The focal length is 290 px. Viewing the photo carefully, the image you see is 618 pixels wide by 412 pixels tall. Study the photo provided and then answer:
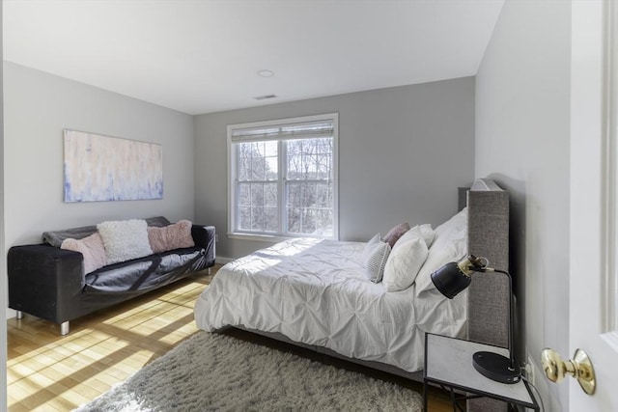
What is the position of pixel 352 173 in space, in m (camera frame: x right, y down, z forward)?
(0.57, -0.42, 3.69)

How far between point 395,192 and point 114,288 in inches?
125

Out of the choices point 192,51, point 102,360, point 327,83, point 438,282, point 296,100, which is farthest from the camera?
point 296,100

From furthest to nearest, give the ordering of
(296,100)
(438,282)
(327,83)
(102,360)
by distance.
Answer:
(296,100), (327,83), (102,360), (438,282)

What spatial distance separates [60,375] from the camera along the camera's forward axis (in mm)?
1942

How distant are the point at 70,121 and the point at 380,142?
11.7 ft

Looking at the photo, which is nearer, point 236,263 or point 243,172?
point 236,263

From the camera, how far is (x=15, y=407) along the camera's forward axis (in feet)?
5.44

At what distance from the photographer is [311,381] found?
1846mm

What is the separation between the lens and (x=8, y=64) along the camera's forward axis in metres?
2.70

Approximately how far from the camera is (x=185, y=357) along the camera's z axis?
2094mm

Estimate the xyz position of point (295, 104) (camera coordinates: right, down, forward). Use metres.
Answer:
(-0.18, -1.42, 3.99)

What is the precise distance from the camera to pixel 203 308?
2.44 metres

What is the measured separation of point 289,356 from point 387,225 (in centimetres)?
198

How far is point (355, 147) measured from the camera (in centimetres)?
366

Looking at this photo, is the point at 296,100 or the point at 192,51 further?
the point at 296,100

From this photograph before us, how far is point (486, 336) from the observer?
56.9 inches

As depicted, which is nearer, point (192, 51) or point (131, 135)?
point (192, 51)

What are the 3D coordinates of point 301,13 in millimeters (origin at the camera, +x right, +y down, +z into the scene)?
(-51, -1351, 2000)

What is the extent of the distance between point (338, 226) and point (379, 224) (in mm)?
535

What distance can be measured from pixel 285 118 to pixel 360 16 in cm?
214

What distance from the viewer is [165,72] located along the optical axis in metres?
3.01

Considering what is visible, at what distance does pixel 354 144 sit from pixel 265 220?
178cm
